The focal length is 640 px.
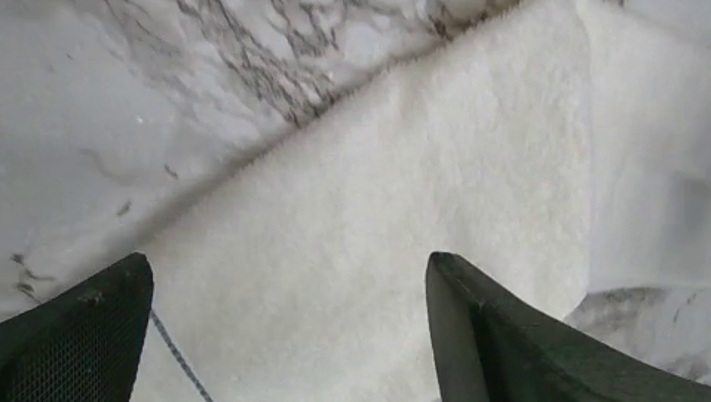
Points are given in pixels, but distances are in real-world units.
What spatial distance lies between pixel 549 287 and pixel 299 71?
161 millimetres

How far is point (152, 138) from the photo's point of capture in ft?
0.69

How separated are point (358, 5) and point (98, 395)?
0.18 metres

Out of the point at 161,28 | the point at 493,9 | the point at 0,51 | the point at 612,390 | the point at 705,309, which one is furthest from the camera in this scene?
the point at 705,309

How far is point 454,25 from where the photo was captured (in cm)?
27.8

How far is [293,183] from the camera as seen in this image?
24.5 cm

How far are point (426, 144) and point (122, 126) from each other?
122 millimetres

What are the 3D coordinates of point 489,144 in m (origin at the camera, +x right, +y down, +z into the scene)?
(0.057, -0.024, 0.281)

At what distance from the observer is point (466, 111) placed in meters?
0.27

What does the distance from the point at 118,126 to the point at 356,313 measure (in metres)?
0.13

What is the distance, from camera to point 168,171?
216 mm

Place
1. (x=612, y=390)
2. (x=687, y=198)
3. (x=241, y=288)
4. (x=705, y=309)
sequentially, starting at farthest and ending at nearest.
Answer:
(x=705, y=309) → (x=687, y=198) → (x=241, y=288) → (x=612, y=390)

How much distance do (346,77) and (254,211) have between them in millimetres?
63

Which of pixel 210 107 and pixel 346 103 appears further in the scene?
pixel 346 103

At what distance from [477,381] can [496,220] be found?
0.629 ft

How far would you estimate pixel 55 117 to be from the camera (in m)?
0.19

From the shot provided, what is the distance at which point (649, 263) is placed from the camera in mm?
441

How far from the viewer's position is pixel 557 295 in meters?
0.31

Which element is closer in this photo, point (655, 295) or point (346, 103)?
point (346, 103)

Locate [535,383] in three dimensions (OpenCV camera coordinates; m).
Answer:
(0.022, 0.022, 0.080)

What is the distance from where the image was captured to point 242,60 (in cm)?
22.1

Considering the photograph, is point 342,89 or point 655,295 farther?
point 655,295

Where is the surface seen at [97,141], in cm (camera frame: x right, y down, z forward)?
(-8.2, -1.9, 19.9)
